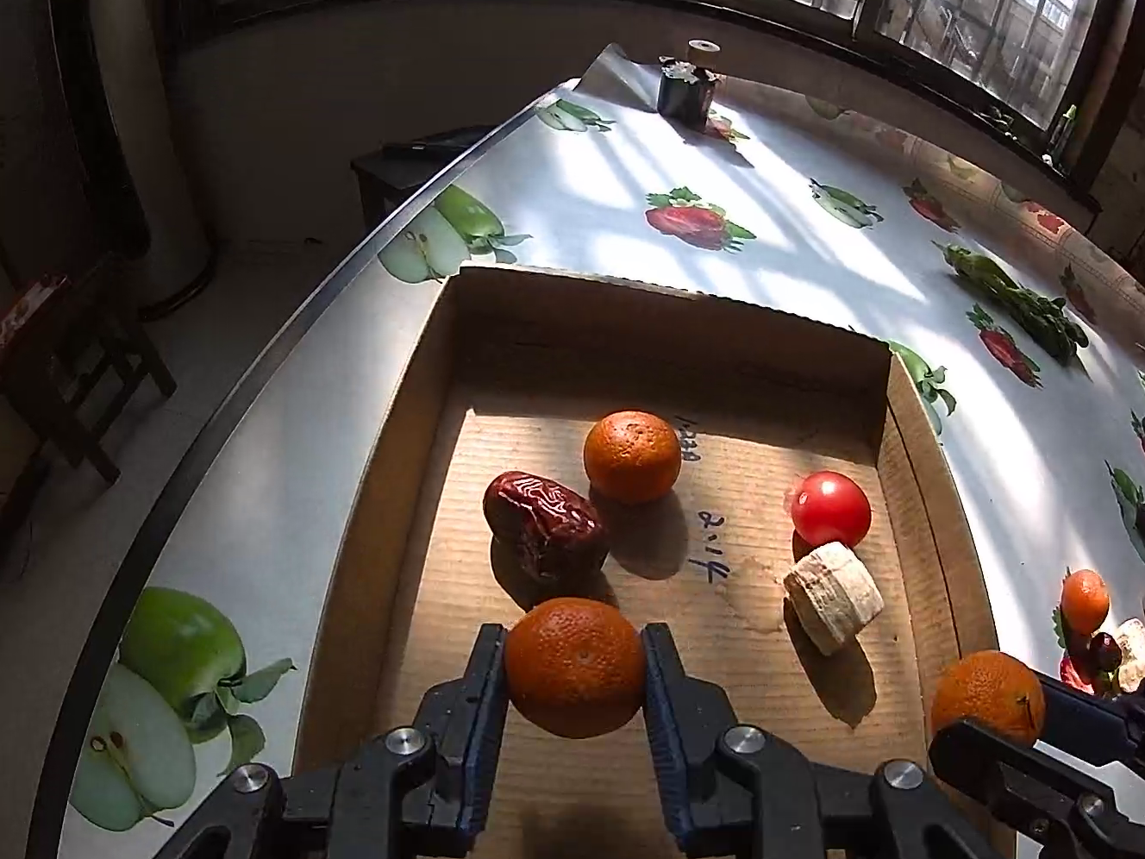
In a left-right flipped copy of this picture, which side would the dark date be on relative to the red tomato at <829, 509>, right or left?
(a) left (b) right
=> b
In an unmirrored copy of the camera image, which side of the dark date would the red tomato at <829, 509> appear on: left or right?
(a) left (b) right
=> b
